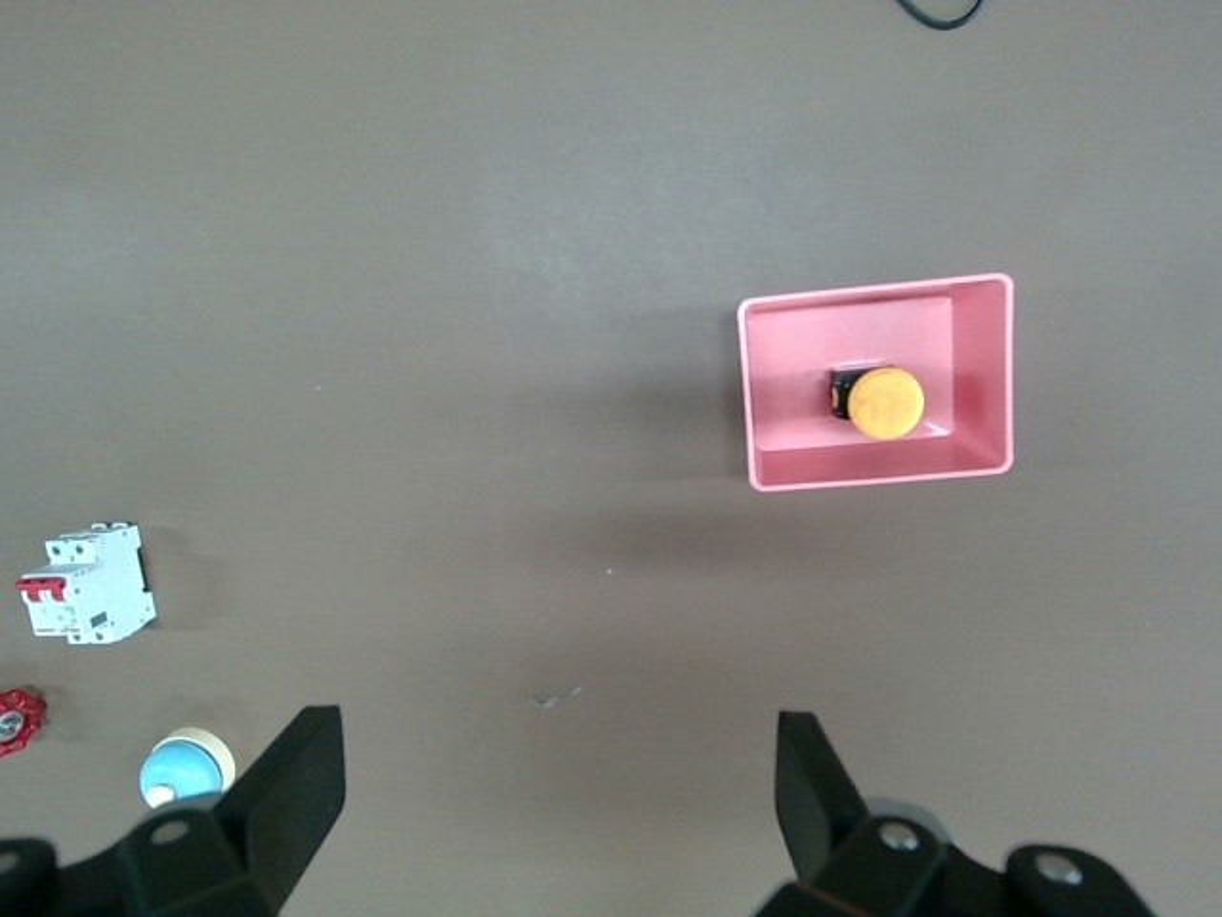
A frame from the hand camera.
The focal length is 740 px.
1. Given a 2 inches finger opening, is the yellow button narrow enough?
Yes
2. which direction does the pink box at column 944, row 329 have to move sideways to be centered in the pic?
left
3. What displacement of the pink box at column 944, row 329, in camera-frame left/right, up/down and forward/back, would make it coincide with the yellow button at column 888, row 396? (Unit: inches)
left by 2.4; down by 1.9; back by 2.8
